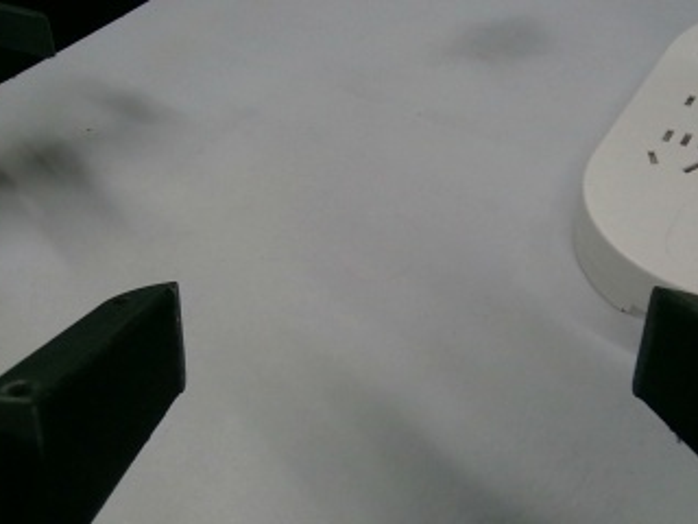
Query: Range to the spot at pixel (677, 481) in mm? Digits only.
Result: 139
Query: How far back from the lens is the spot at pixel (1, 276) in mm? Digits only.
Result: 293
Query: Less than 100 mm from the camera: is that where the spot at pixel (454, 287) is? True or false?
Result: False
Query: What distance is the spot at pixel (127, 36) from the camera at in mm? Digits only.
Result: 490
